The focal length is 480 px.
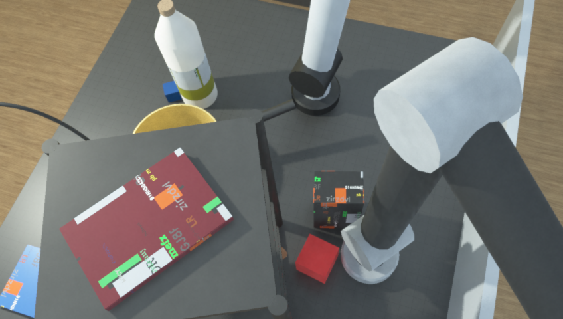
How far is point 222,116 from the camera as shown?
116.6 cm

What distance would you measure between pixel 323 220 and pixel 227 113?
1.219 feet

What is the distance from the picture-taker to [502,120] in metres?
0.429

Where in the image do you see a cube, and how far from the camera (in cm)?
[171, 92], 116.4 cm

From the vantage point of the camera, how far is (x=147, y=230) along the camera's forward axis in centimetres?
56.0

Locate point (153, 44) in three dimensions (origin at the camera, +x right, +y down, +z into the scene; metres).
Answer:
(-0.343, -0.308, 1.276)

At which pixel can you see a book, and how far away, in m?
[145, 228], 0.561 m

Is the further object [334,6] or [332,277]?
[332,277]

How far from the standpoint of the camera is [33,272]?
101.5 cm

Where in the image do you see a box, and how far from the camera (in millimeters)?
[337, 199], 891 millimeters

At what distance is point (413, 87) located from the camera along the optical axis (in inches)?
16.01

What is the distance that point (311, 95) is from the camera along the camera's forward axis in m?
1.085

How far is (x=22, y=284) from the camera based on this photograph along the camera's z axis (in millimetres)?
1004

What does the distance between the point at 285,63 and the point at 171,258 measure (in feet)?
2.558

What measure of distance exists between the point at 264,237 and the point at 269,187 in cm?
27.0

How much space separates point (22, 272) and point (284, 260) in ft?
1.827

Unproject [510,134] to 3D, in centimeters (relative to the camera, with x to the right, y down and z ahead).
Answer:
(41.2, -4.5, 86.0)

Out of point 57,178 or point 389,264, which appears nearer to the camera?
point 57,178

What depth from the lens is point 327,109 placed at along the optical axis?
3.715ft

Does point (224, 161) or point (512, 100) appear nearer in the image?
point (512, 100)
